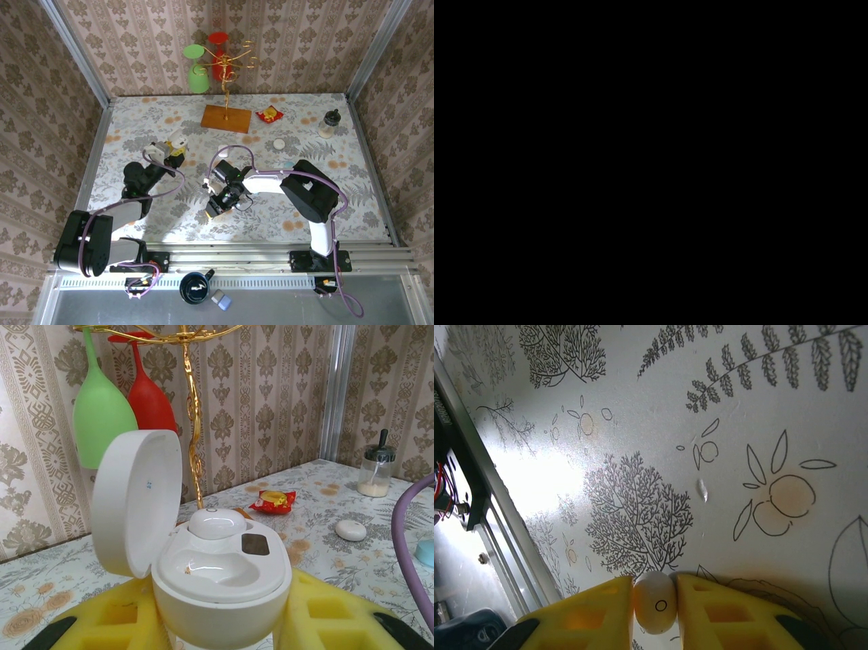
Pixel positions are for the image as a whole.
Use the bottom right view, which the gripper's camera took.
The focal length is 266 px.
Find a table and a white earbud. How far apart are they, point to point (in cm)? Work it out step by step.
Table: pixel (705, 426), depth ~ 7.5 cm
White earbud: pixel (655, 598), depth ~ 8.9 cm
Gap in the image plane ~ 5.7 cm
Depth gap = 8.9 - 7.5 = 1.4 cm
Distance = sqrt(gap in the image plane**2 + depth gap**2) = sqrt(5.7**2 + 1.4**2) = 5.9 cm
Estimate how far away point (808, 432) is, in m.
0.059
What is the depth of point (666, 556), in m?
0.096
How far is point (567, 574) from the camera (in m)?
0.150
